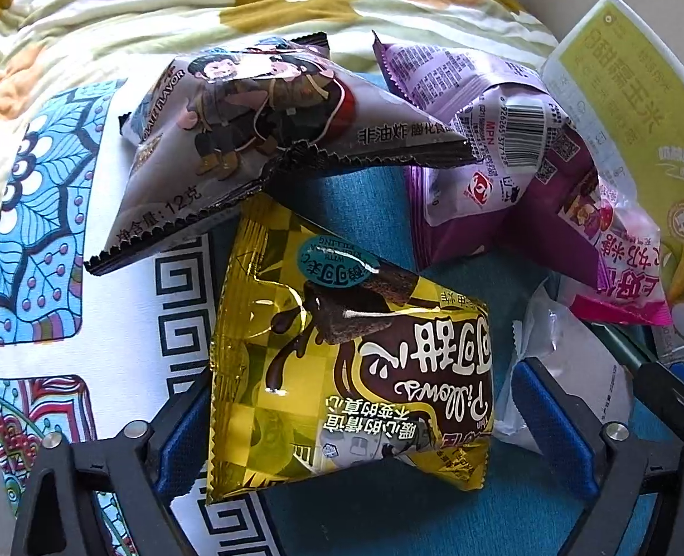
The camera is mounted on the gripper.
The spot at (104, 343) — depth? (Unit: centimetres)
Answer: 12.1 centimetres.
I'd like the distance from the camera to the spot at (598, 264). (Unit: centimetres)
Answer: 13.3 centimetres.
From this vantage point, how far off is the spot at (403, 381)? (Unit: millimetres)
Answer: 93 millimetres.
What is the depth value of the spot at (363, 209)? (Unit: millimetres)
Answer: 170 millimetres.
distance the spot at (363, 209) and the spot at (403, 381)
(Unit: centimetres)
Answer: 10.0 centimetres.
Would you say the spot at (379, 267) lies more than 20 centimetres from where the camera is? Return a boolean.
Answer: False
